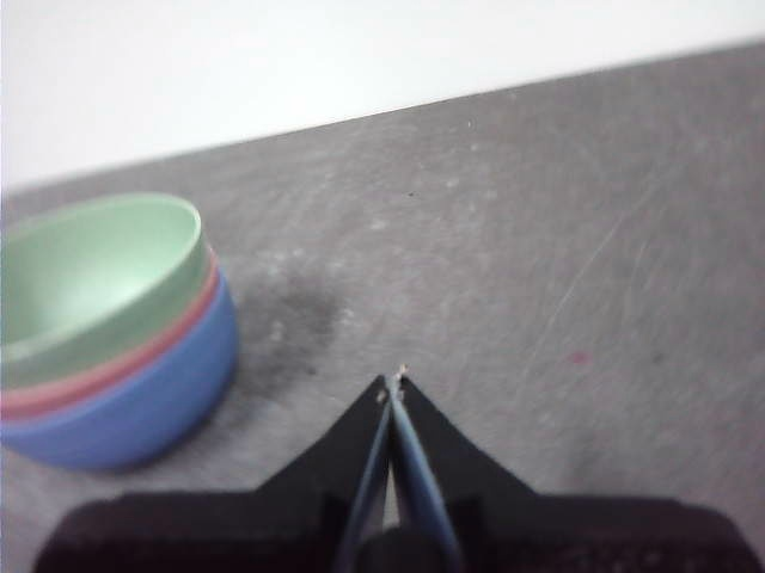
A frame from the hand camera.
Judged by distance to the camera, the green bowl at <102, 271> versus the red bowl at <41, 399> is farther.
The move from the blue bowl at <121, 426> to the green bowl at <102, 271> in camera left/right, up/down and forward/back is 0.064 metres left, 0.078 metres up and 0.102 metres forward.
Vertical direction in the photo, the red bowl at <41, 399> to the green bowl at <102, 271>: up.
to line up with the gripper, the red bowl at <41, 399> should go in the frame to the right.
